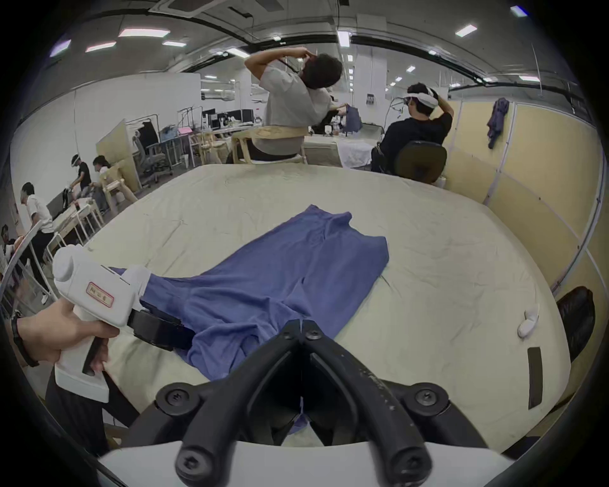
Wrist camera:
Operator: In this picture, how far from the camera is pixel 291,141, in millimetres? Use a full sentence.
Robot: Pixel 291,141 sits 1111 millimetres from the camera.
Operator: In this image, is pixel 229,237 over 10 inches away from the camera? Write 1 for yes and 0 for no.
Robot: 1
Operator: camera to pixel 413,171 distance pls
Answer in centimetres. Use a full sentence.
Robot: Relative to the camera, pixel 413,171 sits at a depth of 109.3 centimetres.
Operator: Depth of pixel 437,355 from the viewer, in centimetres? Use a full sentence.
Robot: The estimated depth of pixel 437,355 from the camera is 19.7 centimetres.
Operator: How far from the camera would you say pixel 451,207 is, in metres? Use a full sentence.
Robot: Pixel 451,207 sits 0.622 metres from the camera.
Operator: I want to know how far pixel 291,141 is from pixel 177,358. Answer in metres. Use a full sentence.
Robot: Measured in 3D, the distance from pixel 291,141 to pixel 177,358 is 1.276 metres.
